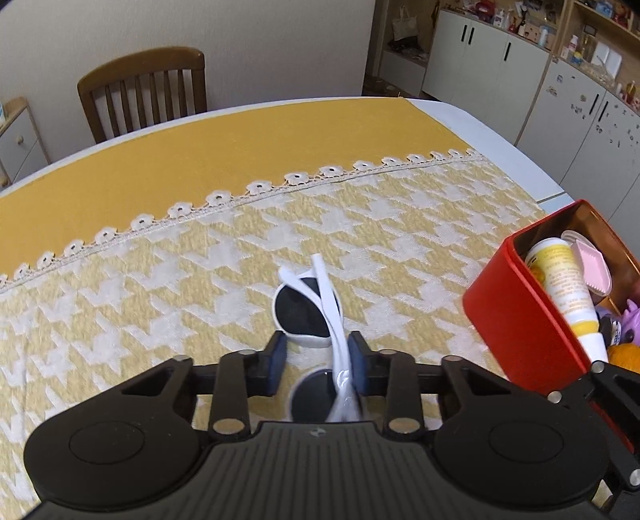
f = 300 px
From the camera's point of view, is the surface at 127,270 or the surface at 397,224 farther away? Format: JSON
Answer:
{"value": "surface at 397,224"}
Next, the distance between the surface at 191,41 and the surface at 206,119. Measure in cm. Format: JSON
Answer:
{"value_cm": 68.8}
Could you figure out which of the surface at 315,205 and the surface at 462,299 is farther away? Format: JSON
Answer:
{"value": "surface at 315,205"}
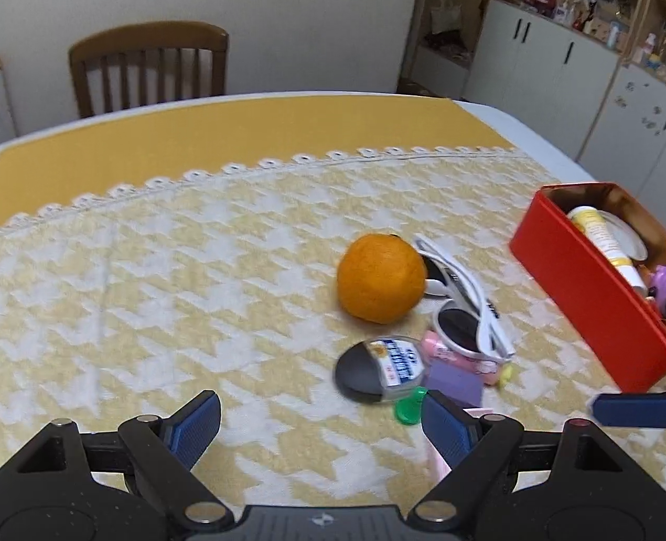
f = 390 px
From the camera's point of view, is the surface at 482,92 or the surface at 537,526 farther away? Format: JSON
Answer:
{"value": "surface at 482,92"}
Next, the distance between the surface at 143,130 and the surface at 537,526. Measure in cm. Format: JSON
Answer:
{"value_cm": 46.3}
Could you figure out which of the surface at 344,169 and the surface at 13,341 is farther away? Format: JSON
Answer:
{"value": "surface at 344,169"}
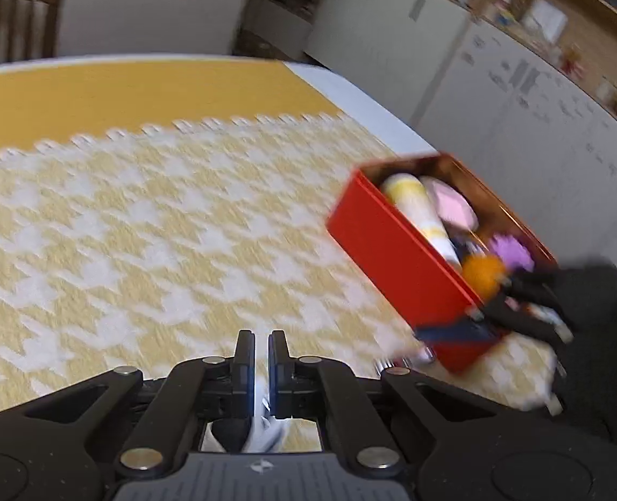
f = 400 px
From the camera's point of view, is the surface at 133,83 or the surface at 109,227 farther away? Format: JSON
Answer:
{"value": "surface at 133,83"}
Next, the distance between the surface at 448,457 and the surface at 268,42. Measure in cm. Format: JSON
Answer:
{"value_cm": 314.8}
Could you figure out which of the surface at 266,288 and the surface at 448,457 is farther away? Format: JSON
Answer:
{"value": "surface at 266,288"}
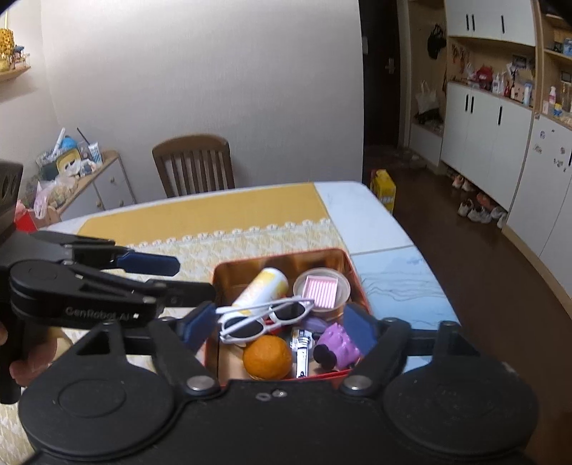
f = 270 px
From the camera's point of view, is the surface at 410,173 or the surface at 275,220 farther away? Format: JSON
Answer:
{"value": "surface at 410,173"}
Next, the distance between the surface at 275,220 and the surface at 159,78. Measure in cm. Format: JSON
Answer:
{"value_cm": 100.5}
Could you figure out which of the surface at 381,138 and the surface at 159,78 is farther away? Format: JSON
Answer:
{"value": "surface at 381,138"}
